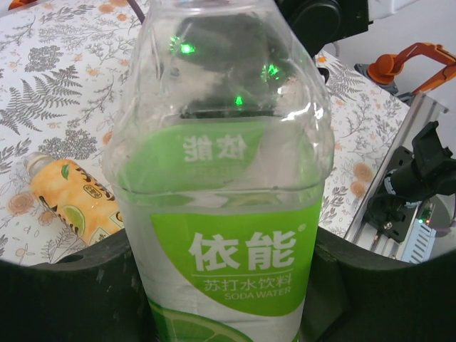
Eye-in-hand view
the green label near (247, 260) width across (millimeters) ... 38
farther object (the green label near (247, 260) | the yellow-orange bottle) ... yellow-orange bottle
